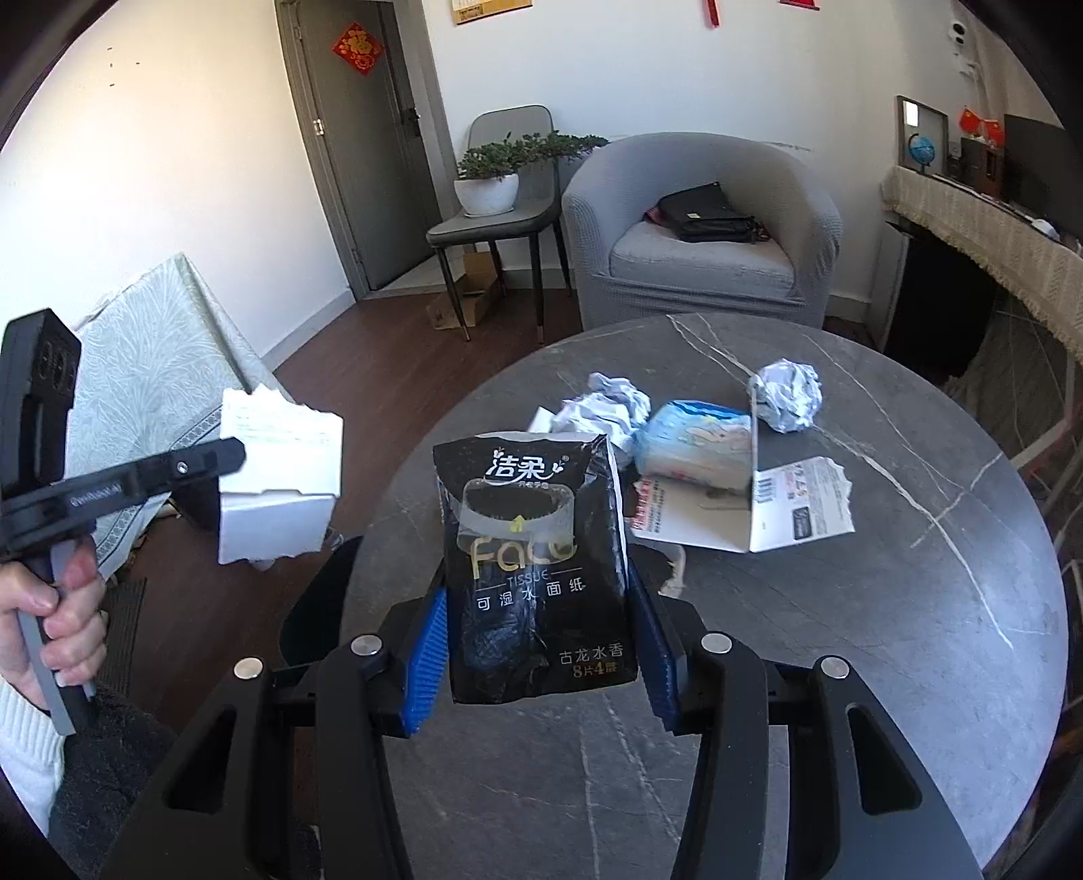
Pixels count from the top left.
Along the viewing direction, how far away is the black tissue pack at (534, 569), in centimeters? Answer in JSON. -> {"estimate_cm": 10.5}
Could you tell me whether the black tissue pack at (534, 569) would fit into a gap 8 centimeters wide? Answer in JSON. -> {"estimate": true}
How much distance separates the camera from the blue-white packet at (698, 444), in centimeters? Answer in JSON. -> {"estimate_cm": 20.7}
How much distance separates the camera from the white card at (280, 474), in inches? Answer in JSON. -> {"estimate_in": 7.7}
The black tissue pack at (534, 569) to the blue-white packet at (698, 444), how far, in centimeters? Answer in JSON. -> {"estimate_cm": 13.6}
